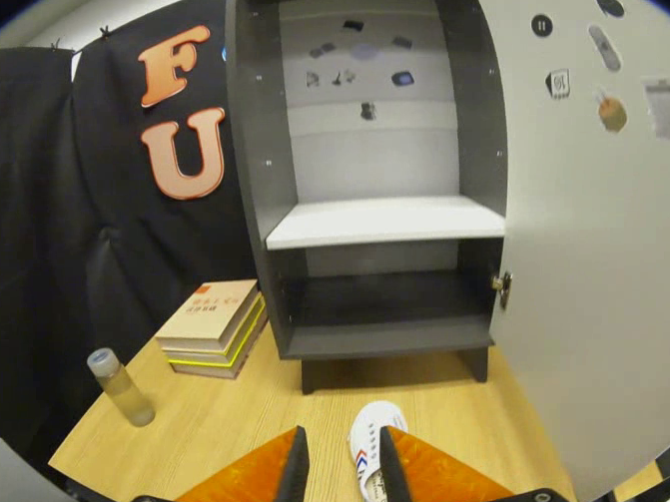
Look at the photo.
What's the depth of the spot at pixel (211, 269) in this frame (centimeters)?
94.1 cm
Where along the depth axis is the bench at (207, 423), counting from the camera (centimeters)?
44.1 cm
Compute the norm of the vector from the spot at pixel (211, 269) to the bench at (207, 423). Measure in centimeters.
58.6 cm
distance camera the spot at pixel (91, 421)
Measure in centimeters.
42.0 cm
